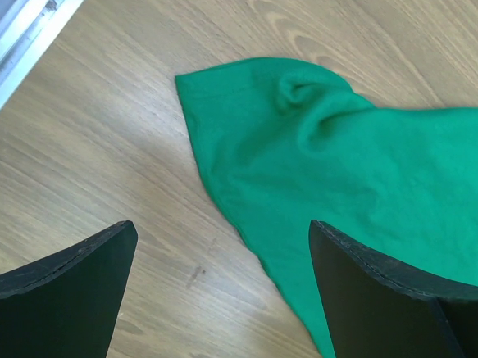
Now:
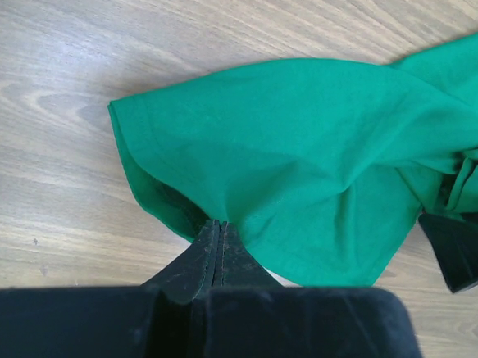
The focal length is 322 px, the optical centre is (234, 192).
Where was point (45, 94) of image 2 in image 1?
[302, 35]
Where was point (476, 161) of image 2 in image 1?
out of view
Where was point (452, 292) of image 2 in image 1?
out of view
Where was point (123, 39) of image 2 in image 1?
[368, 19]
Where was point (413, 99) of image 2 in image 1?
out of view
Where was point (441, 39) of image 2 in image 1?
out of view
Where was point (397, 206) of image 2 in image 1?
out of view
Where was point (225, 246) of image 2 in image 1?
on the gripper
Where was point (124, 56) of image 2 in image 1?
[364, 31]
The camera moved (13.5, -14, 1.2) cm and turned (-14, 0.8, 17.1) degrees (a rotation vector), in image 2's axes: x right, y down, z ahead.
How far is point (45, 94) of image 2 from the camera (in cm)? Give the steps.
Same point in image 1: (302, 35)
Lens distortion: small
With the camera's turn undone = (302, 35) rotated by (14, -0.8, -17.1) degrees = (238, -93)
Shift in x = 238 - 45 = 193 px
Pixels from centre = 238 - 234 = 4 px
Depth = (focal length * move right - pixels from centre * move ahead) / shift = (322 * 13.5 - 4 * 1.2) / 193 = (4347 - 4.8) / 193 = 4342.2 / 193 = 22.5 cm
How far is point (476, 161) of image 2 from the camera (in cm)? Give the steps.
Same point in image 1: out of view, so can't triangulate
Depth: about 32.6 cm
